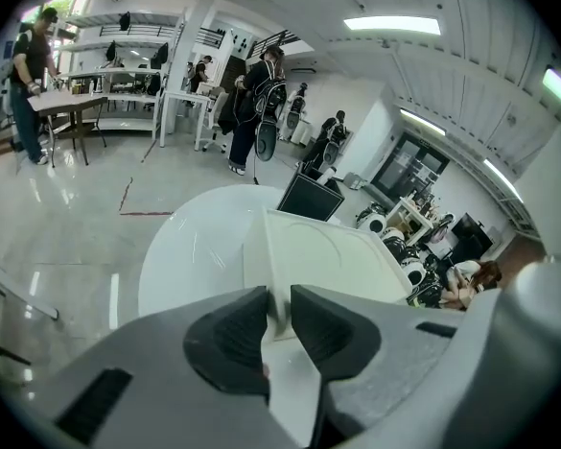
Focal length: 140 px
Query: For the spot at <219, 87> and the spot at <260, 233>, how much farther from the camera is the first? [metres]
Result: 2.6 m
Query: does the camera sit more than 2 m from the spot at <358, 158>
(Y/N)
Result: Y
Query: Depth of the spot at <140, 232> from the viewer? [metres]
Result: 0.7 m
Query: how far away is the spot at <191, 118> from the camera in this shot
[metres]
Result: 2.0 m
Query: What's the camera's distance to the spot at <347, 143>? [metres]
Result: 3.1 m
Query: What depth would a depth sensor at the camera report for the spot at <346, 105>? [metres]
Result: 2.9 m
Query: Next, the distance between the spot at <346, 105> and the spot at <260, 233>. [metres]
Result: 4.5 m
